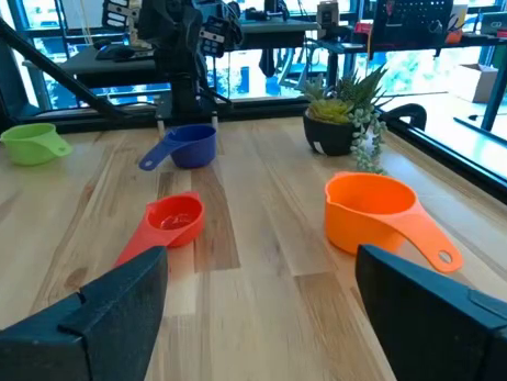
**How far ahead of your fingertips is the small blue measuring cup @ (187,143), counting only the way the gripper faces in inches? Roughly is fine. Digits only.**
16

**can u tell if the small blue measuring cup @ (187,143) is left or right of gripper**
left

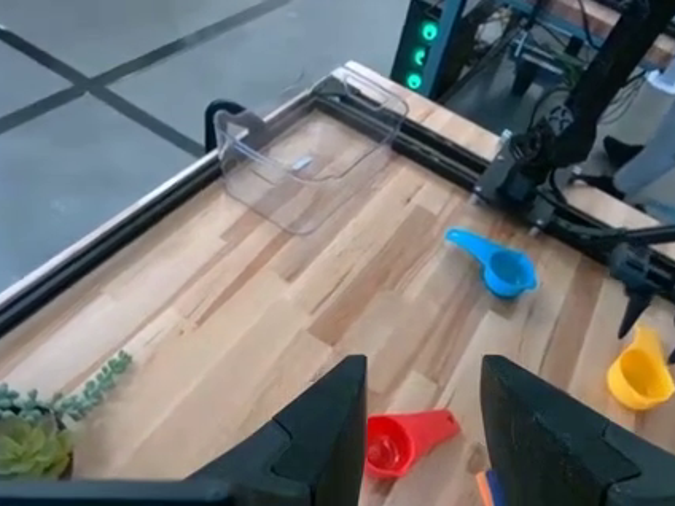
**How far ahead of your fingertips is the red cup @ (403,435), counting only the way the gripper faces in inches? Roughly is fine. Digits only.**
14

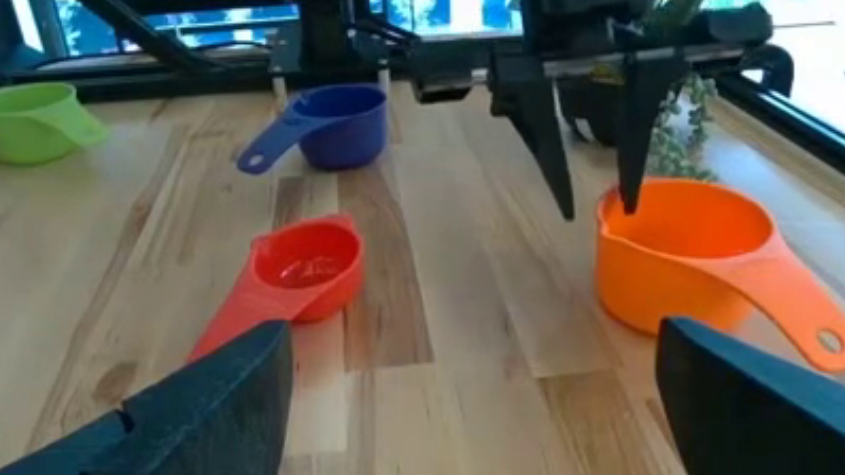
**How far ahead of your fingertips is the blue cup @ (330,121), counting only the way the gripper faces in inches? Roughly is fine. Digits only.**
16

